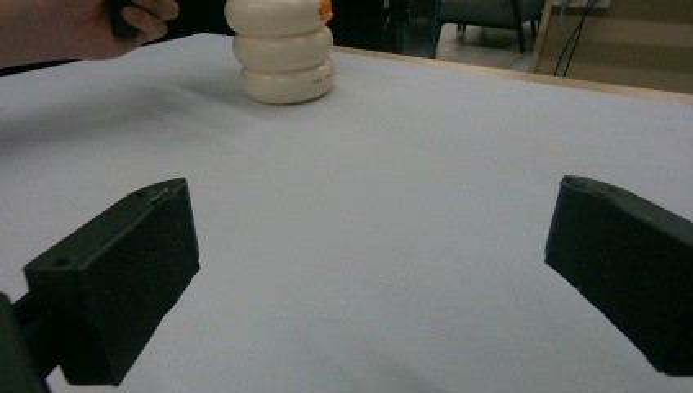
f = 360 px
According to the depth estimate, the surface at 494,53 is 303.6 cm from the camera.
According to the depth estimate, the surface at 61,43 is 30.6 cm from the camera.
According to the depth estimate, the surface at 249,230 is 20.9 cm from the camera.
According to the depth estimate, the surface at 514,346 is 14.3 cm from the camera.
